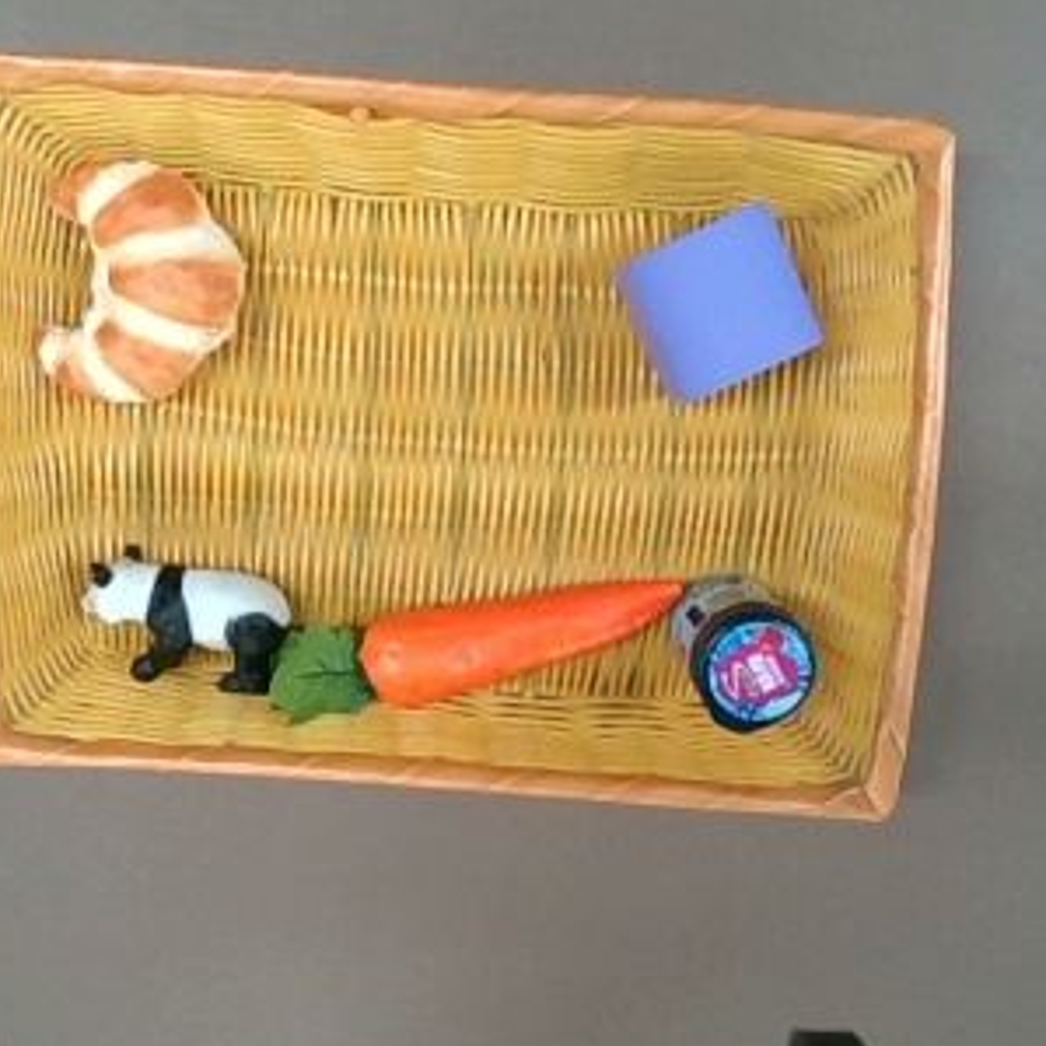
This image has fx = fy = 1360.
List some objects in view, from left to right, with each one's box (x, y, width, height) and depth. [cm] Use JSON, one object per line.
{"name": "brown croissant", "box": [38, 161, 207, 241], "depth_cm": 54.7}
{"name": "panda figurine", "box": [84, 546, 206, 147], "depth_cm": 58.8}
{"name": "orange carrot", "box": [360, 581, 326, 126], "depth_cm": 59.2}

